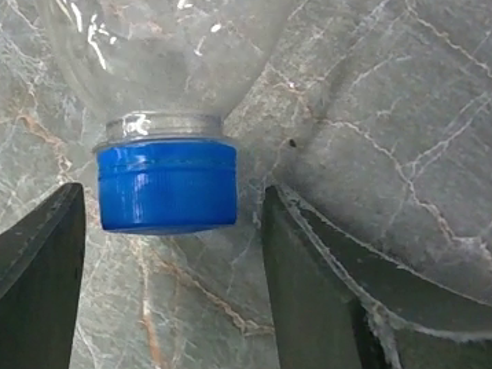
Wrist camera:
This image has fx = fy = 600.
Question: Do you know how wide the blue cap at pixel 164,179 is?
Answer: around 18 millimeters

